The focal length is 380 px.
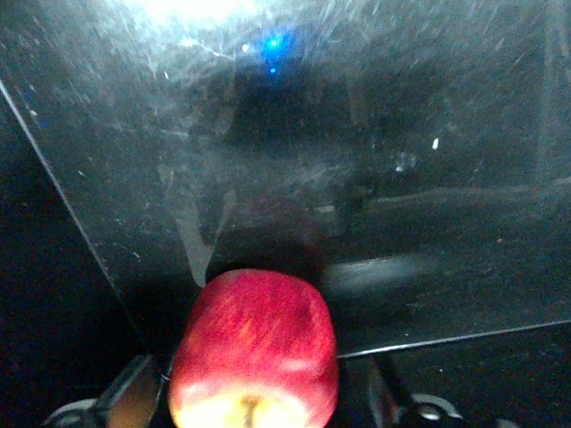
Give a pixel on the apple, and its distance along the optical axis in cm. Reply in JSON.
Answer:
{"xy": [254, 357], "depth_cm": 13.6}

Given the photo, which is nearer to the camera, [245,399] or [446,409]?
[446,409]

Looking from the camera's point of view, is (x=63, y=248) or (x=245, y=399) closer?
(x=245, y=399)

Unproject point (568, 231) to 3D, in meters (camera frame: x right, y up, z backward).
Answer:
(0.132, -0.008, -0.172)

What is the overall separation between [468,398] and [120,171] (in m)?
0.200

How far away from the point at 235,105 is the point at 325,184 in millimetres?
49

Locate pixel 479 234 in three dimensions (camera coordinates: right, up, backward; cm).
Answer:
(9.0, -0.9, -17.3)

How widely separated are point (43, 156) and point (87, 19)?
0.059 metres

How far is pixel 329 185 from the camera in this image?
0.162 m

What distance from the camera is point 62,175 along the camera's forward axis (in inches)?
6.29

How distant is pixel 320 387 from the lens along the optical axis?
142 millimetres

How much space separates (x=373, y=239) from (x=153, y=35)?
0.403 feet

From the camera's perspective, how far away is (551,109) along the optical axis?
5.79 inches

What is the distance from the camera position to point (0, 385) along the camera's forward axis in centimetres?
13.0

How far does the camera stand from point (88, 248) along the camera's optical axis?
175 mm

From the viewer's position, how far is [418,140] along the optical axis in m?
0.152

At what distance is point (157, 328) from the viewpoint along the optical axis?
20.0 cm

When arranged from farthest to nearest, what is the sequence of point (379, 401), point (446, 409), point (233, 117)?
point (233, 117) > point (379, 401) > point (446, 409)
